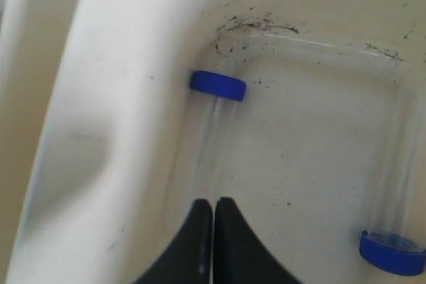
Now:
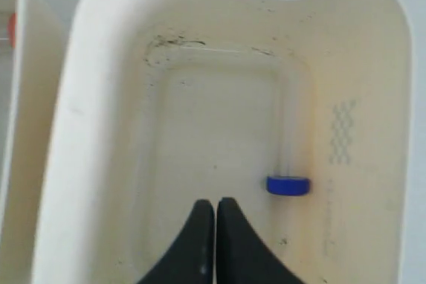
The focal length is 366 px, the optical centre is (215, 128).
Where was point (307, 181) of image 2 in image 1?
[424, 254]
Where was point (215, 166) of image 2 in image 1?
[288, 203]
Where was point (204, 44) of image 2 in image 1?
[298, 32]
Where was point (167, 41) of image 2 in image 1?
[247, 24]
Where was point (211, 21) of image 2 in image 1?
[314, 2]
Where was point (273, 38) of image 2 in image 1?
[408, 33]
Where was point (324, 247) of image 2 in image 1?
out of view
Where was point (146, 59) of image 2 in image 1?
[216, 47]
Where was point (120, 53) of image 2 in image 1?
[173, 41]
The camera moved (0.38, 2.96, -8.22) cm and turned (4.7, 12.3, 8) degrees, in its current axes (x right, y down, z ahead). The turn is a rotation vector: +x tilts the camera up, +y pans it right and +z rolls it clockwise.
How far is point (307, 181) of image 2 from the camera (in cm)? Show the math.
In image 1: (424, 254)
Lens distortion: small
With the camera's turn undone = (424, 254) rotated by (-4.7, -12.3, -8) degrees = (350, 251)
Shift in y = 251 - 181 = 70 px
Pixels from centre = 251 - 128 = 123 px
Depth = (focal length * move down - pixels from centre * move ahead) / shift = (366 * 2.96 - 123 * (-8.22)) / 70 = (1083.36 - (-1011.06)) / 70 = 2094.42 / 70 = 29.9 cm
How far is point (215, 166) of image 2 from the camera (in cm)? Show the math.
In image 1: (288, 203)
Lens distortion: small
With the camera's turn undone = (288, 203) rotated by (-4.7, -12.3, -8) degrees = (221, 227)
Shift in y = 227 - 166 = 61 px
Pixels from centre = 227 - 128 = 99 px
Depth = (focal length * move down - pixels from centre * move ahead) / shift = (366 * 2.96 - 99 * (-8.22)) / 61 = (1083.36 - (-813.78)) / 61 = 1897.14 / 61 = 31.1 cm
